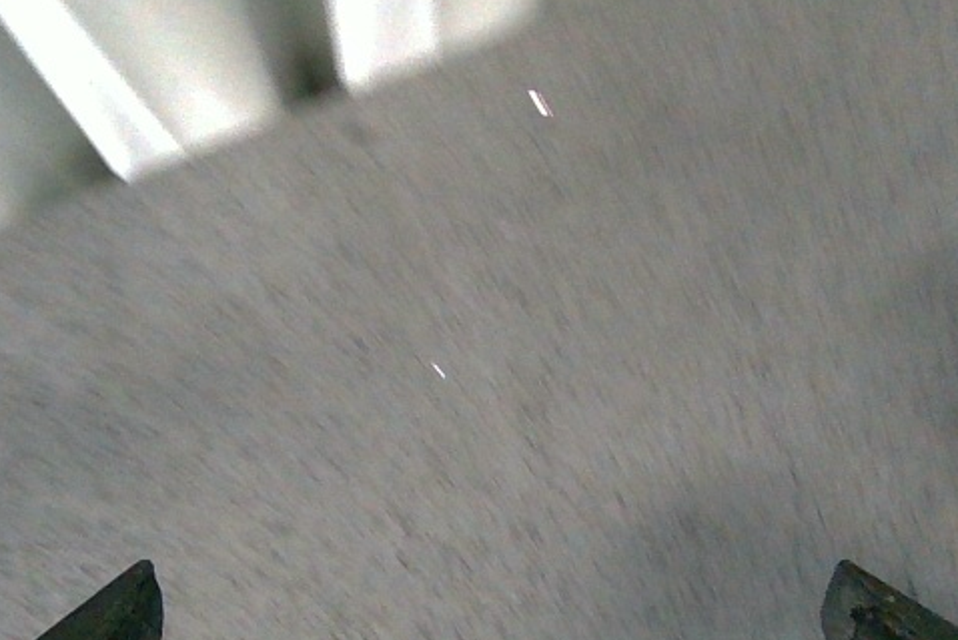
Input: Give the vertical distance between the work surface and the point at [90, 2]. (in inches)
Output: 4.5
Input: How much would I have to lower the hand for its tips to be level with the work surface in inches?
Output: 8.3
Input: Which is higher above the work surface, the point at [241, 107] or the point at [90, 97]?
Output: point at [90, 97]
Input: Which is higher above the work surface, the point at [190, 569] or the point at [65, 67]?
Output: point at [65, 67]
